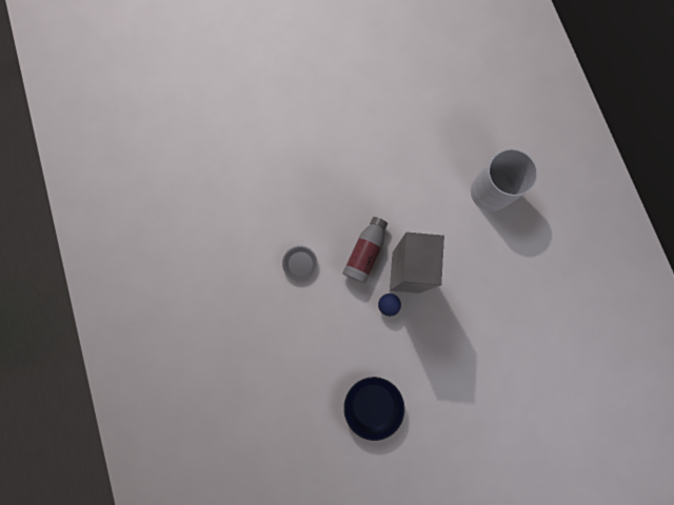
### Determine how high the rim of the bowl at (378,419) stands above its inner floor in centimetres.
2.1

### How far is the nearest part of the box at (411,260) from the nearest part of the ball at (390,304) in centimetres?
0.6

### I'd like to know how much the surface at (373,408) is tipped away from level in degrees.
0

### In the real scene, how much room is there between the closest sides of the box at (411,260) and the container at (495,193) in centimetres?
13.7

